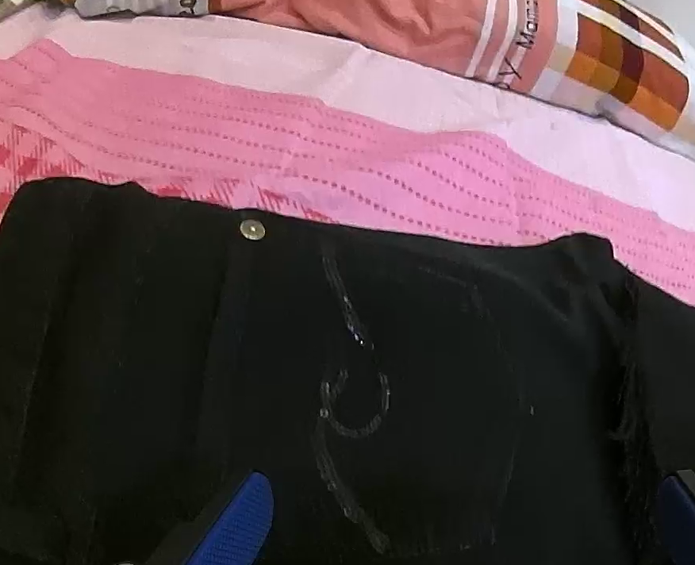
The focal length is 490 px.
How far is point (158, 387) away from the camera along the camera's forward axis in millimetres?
149

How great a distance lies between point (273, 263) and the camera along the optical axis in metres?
0.183

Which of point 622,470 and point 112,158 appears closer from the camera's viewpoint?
point 622,470

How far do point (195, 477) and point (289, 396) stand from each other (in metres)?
0.042

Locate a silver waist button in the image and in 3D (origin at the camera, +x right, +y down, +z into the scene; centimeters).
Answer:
[253,227], at (-3.7, -2.2, 18.9)

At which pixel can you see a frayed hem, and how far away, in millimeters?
[635, 432], 186 millimeters

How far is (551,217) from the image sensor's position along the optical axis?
0.320m

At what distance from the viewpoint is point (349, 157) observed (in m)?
0.310

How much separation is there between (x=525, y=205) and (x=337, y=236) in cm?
17.8

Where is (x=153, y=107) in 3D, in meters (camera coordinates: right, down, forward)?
(-0.141, -0.123, 0.312)

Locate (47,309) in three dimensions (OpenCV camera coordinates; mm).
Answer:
(-105, 6, 147)

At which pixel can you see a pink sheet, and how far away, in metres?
(316, 138), 0.321 metres

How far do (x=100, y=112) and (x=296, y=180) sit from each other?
162 millimetres

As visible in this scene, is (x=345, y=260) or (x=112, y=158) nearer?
(x=345, y=260)

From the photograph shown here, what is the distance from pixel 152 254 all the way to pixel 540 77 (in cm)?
44.1

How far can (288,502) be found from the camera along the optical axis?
14.2 cm

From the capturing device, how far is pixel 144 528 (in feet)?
0.407

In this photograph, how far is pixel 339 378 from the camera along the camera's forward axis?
0.559ft

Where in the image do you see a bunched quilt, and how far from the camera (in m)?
(428, 3), 0.434 m

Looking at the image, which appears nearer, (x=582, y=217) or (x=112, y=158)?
(x=112, y=158)

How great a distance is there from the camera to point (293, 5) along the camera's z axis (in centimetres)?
45.2
